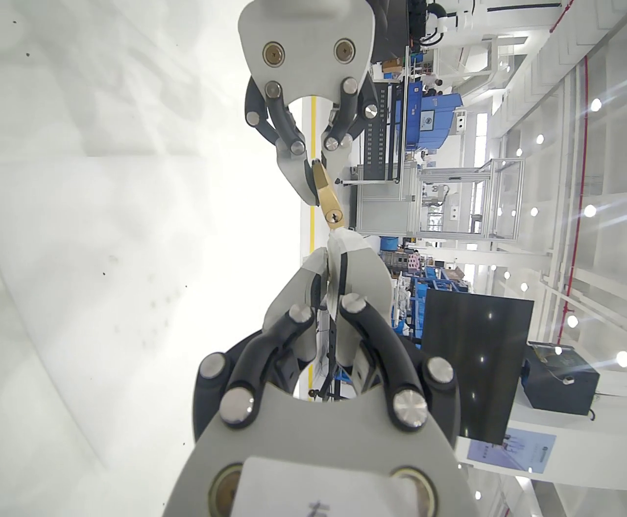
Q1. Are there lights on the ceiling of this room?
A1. Yes, several are lit

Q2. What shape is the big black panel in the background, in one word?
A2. Rectangular

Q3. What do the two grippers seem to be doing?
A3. Handling a small brass-coloured object

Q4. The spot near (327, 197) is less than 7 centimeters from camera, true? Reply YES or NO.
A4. NO

